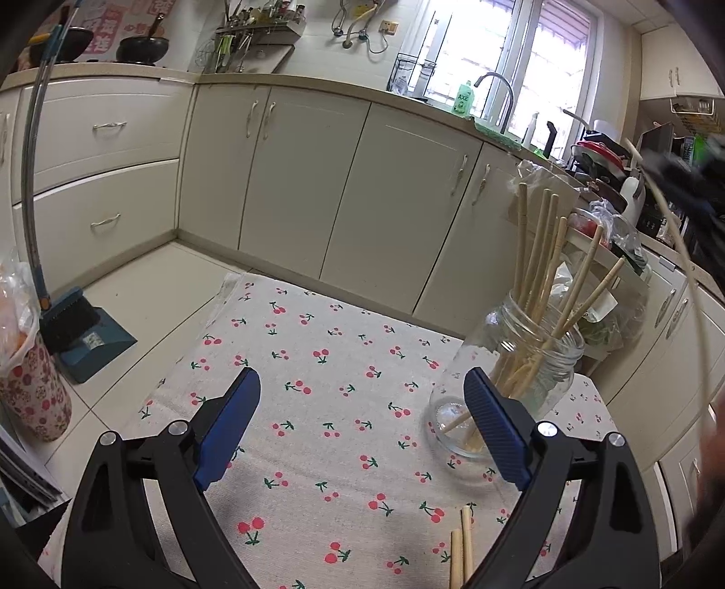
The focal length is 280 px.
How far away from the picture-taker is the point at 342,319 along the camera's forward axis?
28.1 cm

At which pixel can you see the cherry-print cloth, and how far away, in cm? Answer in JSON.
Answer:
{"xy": [317, 363], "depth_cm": 22.0}

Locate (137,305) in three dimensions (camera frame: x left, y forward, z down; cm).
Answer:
(75.6, 72.5, 3.8)

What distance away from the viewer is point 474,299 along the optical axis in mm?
955

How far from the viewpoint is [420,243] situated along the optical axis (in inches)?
36.10

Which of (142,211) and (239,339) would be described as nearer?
(239,339)

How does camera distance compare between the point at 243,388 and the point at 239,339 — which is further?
the point at 239,339

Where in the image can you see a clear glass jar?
(508, 367)

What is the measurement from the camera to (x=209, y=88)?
0.766m

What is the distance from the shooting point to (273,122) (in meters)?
0.809

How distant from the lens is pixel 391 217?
2.943 ft

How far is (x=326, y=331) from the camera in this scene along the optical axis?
0.841 feet

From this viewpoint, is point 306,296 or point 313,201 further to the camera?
point 313,201

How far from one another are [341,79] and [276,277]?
42.67 inches

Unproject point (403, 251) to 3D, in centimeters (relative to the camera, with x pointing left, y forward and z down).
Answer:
(-14.9, 94.2, -14.8)

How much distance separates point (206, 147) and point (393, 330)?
42.78 inches

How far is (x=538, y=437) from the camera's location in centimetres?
6.2

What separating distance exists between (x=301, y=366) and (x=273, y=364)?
0.023 m

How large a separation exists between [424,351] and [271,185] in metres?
0.879

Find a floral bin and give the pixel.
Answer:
[32,390]
